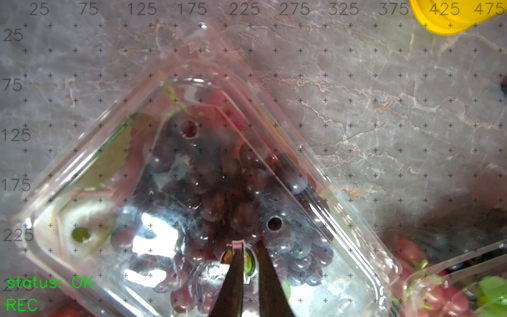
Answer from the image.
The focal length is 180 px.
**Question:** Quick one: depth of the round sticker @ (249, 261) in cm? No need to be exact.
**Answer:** 9cm

